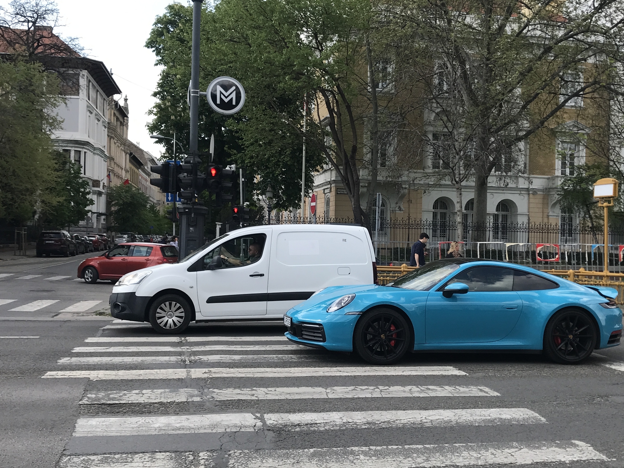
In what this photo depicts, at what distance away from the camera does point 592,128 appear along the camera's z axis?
32364 mm

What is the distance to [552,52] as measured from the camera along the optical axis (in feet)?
86.0

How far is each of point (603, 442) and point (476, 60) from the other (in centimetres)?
2269

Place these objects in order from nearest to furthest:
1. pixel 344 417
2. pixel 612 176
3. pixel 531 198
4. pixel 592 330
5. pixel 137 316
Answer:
pixel 344 417 → pixel 592 330 → pixel 137 316 → pixel 612 176 → pixel 531 198

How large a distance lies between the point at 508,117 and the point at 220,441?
76.9 feet

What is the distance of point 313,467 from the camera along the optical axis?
494cm

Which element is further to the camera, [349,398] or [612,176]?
[612,176]

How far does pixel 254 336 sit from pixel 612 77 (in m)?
22.0

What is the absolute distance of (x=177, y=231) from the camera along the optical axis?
33.6 metres

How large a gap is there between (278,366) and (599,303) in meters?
4.35

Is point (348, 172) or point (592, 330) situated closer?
point (592, 330)

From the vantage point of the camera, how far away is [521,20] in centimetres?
2668

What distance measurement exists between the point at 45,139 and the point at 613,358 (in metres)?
42.4

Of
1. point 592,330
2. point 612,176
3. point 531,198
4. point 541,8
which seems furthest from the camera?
point 531,198

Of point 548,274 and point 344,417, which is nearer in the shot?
point 344,417

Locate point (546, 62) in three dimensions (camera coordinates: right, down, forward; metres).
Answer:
(8.63, -6.30, 26.43)

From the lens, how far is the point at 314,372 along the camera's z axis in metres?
8.40

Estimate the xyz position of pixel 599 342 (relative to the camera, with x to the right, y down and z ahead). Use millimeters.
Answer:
(3819, 1449, 9493)

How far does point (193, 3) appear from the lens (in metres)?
17.7

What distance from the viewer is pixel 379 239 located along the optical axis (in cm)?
3198

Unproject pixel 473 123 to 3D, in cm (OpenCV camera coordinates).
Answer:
(580, -397, 2581)

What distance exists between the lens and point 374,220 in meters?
41.4

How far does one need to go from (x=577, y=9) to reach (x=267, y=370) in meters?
22.6
